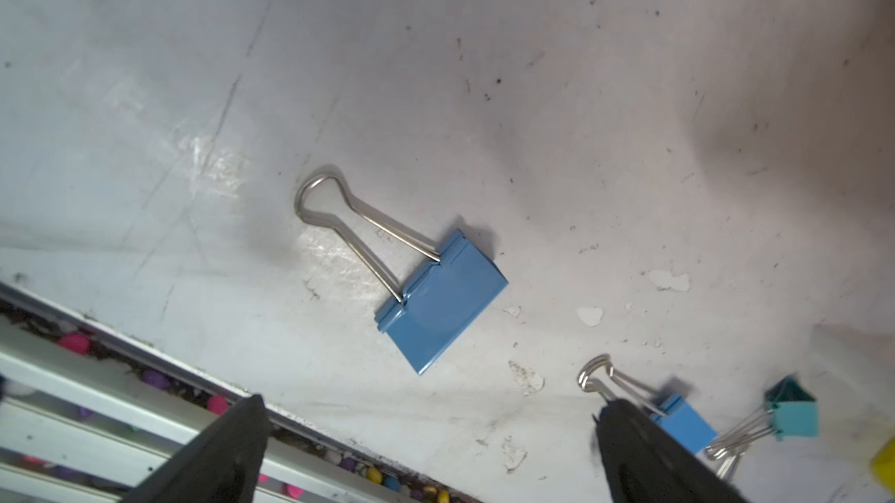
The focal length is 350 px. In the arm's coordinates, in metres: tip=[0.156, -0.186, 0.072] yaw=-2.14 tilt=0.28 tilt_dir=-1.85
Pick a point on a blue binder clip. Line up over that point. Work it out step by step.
Blue binder clip: pixel (427, 312)
Spot straight below the gripper: (403, 300)
Gap right in the picture ~ 0.009 m
Gap up in the picture ~ -0.005 m
Picture right, in the arm's axes = (cos(yaw), sin(yaw)) = (cos(-2.14), sin(-2.14)) = (-0.539, -0.842)
Picture up, in the arm's axes = (-sin(yaw), cos(yaw)) = (0.842, -0.539)
Move = gap right * picture right + gap up * picture up = 0.009 * (-0.539, -0.842) + (-0.005) * (0.842, -0.539) = (-0.009, -0.005) m
Goal = tip + move = (0.156, -0.186) + (-0.009, -0.005) = (0.147, -0.191) m
Distance to move = sqrt((-0.009)**2 + (-0.005)**2) = 0.010 m
Lined up already (within 0.02 m)? 0.010 < 0.02, so yes
